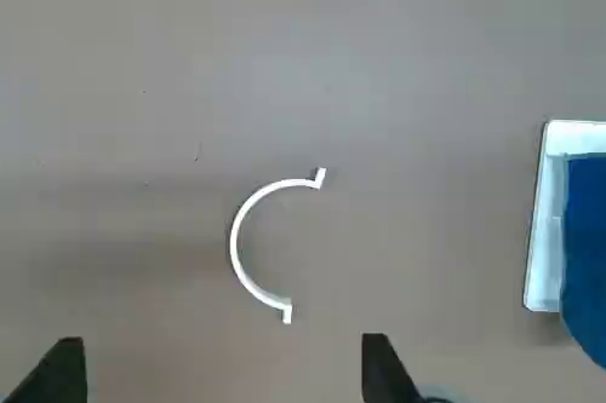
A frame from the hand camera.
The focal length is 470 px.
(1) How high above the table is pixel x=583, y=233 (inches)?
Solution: roughly 2.5 inches
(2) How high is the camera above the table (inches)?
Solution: roughly 22.3 inches
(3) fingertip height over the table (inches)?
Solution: roughly 16.4 inches
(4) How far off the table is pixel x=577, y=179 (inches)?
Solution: roughly 1.8 inches
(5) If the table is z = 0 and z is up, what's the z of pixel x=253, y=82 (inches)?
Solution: roughly 0.0 inches
